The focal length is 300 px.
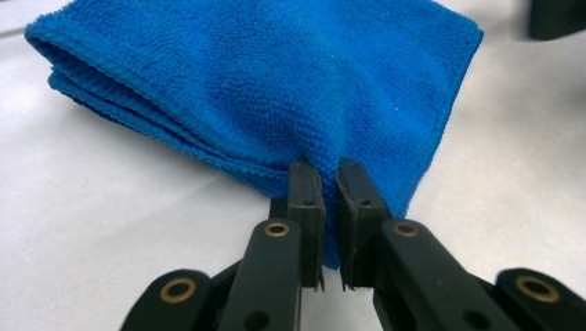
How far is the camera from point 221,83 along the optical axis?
101 mm

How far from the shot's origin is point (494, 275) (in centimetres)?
11.5

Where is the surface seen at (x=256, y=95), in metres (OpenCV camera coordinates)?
(-0.012, -0.023, 0.098)

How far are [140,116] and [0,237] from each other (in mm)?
58

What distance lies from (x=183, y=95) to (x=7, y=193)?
69mm

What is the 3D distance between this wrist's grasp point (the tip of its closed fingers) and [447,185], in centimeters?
6.4

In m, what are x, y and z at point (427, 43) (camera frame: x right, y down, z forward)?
(0.068, -0.062, 0.151)

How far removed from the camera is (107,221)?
0.102m

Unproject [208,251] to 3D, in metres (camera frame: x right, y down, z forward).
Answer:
(-0.030, 0.030, 0.104)

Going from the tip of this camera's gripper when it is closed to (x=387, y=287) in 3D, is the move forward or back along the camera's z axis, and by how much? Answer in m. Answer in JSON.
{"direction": "back", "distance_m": 0.044}

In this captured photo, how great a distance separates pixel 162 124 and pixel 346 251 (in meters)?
0.068

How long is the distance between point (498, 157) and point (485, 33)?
9.7 centimetres

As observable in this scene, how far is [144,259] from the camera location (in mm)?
99

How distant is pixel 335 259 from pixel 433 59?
0.112 metres

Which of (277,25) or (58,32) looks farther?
(277,25)

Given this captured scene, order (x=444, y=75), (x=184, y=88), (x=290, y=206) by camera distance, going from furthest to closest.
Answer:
(x=444, y=75) > (x=184, y=88) > (x=290, y=206)

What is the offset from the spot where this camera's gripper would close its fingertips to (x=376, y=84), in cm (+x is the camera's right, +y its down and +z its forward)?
(2.5, -4.1, 1.1)

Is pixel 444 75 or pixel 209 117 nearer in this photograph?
pixel 209 117

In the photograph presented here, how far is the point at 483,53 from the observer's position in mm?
185

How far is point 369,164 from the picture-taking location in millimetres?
105

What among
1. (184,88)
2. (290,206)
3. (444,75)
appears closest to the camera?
(290,206)

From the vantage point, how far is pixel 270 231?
6.9 centimetres

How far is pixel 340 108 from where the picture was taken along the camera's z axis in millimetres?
103

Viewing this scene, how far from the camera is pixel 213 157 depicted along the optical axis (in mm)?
98

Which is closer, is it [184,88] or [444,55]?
[184,88]

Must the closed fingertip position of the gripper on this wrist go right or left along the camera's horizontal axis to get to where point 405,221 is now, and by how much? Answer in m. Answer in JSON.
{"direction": "right", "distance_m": 0.017}
